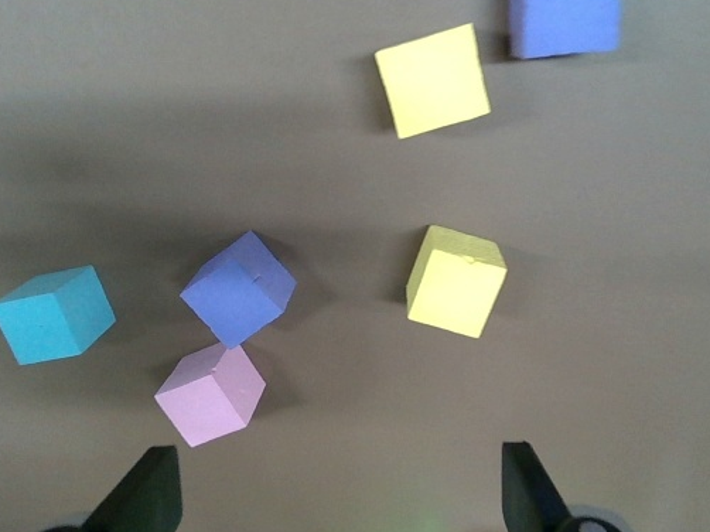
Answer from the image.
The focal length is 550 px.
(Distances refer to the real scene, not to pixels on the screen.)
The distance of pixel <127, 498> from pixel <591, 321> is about 44.0cm.
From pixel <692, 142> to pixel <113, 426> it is 59.8cm.
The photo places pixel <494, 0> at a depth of 38.6cm.
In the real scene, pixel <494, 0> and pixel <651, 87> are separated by 13.5cm, point to point.
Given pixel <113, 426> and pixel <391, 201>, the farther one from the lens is pixel <113, 426>.
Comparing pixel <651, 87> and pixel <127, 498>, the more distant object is pixel <651, 87>.
